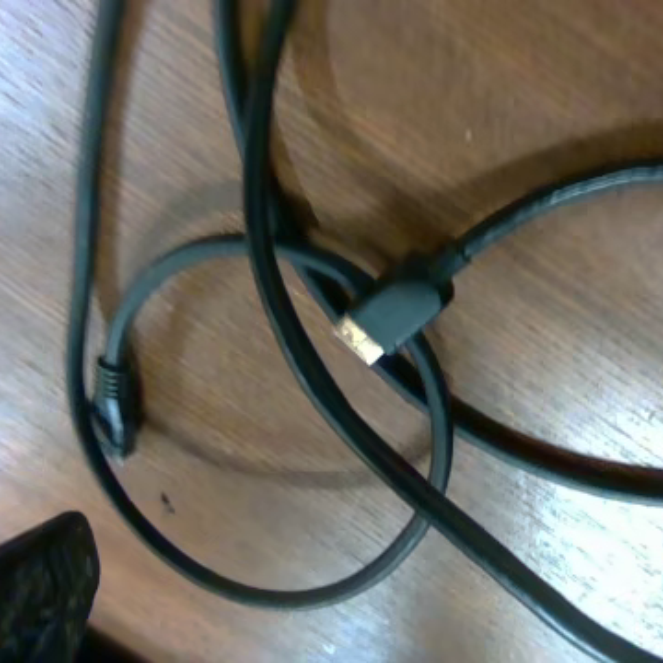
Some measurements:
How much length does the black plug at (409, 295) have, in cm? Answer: 3.3 cm
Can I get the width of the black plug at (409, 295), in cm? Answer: 1.5 cm
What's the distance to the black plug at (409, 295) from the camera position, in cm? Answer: 13.4 cm
